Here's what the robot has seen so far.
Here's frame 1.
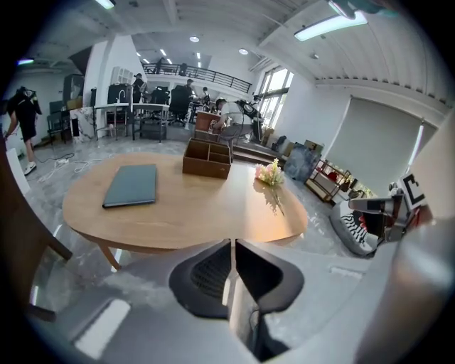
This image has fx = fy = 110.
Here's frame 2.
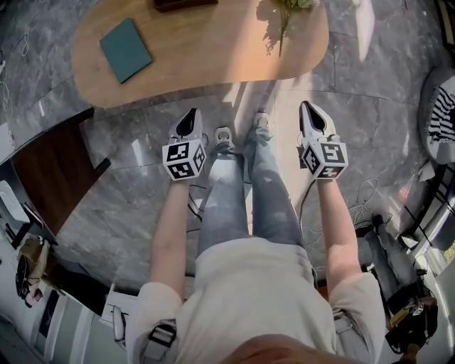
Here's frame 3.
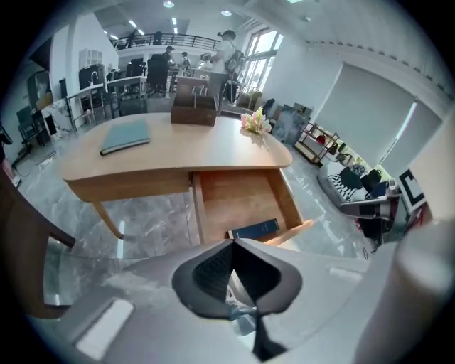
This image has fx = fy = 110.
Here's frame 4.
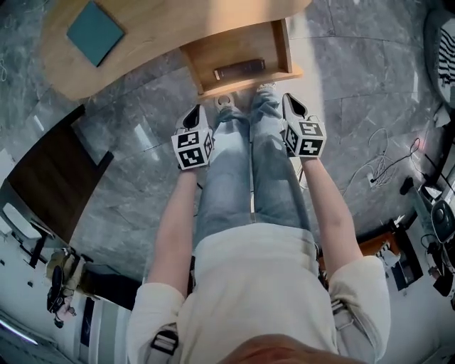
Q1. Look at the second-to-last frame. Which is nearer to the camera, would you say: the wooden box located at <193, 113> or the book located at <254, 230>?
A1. book

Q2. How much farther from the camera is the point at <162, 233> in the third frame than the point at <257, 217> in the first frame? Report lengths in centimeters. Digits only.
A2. 16

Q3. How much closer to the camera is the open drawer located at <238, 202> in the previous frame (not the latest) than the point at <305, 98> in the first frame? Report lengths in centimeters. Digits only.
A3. 191

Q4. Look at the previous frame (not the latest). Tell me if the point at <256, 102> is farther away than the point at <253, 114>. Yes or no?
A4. Yes.

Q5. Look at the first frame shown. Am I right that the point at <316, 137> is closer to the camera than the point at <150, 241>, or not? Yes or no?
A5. No.

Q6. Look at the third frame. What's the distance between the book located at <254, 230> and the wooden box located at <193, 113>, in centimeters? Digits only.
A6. 49

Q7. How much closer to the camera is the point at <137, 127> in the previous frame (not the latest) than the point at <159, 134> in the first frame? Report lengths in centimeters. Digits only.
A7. 174

